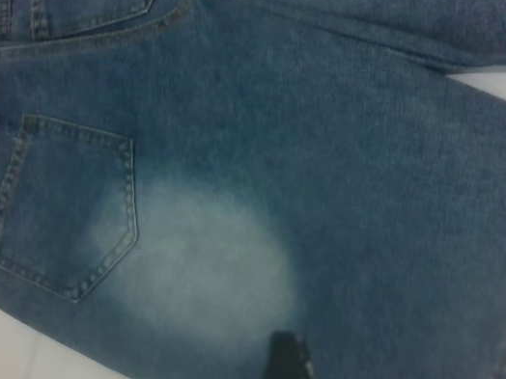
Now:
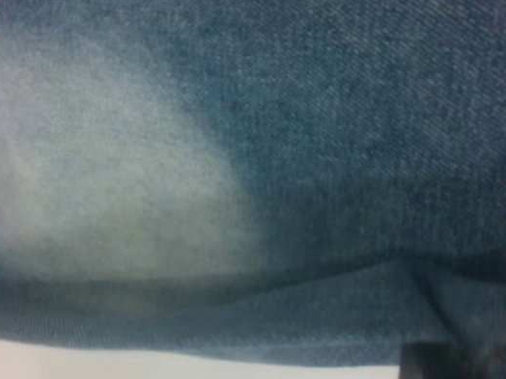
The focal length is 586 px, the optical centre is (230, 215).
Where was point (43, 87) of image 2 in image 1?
[196, 211]
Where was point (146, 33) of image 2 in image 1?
[264, 196]
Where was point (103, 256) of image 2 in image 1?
[201, 310]
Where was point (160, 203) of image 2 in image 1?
[247, 283]
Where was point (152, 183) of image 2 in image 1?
[245, 271]
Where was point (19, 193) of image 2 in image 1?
[157, 267]
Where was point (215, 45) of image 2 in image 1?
[300, 208]
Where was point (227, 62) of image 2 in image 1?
[304, 217]
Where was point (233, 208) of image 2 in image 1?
[290, 291]
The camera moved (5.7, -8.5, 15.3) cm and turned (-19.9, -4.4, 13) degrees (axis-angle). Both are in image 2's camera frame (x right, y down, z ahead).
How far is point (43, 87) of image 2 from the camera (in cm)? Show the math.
Match in image 1: (196, 211)
Lens distortion: small
Corrected for the turn = (196, 211) rotated by (19.9, 4.4, -13) degrees = (216, 4)
Disparity in x = 216 - 43 = 173 px
Pixels from centre = 216 - 230 = -14 px
Depth = (focal length * move right - pixels from centre * move ahead) / disparity = (586 * 5.7 - (-14) * 15.3) / 173 = (3340.2 - (-214.2)) / 173 = 3554.4 / 173 = 20.5 cm
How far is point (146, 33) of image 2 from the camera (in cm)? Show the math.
Match in image 1: (264, 196)
Lens distortion: small
Corrected for the turn = (264, 196) rotated by (19.9, 4.4, -13) degrees = (284, -32)
Disparity in x = 284 - 146 = 138 px
Pixels from centre = 284 - 230 = 54 px
Depth = (focal length * move right - pixels from centre * move ahead) / disparity = (586 * 5.7 - 54 * 15.3) / 138 = (3340.2 - 826.2) / 138 = 2514 / 138 = 18.2 cm
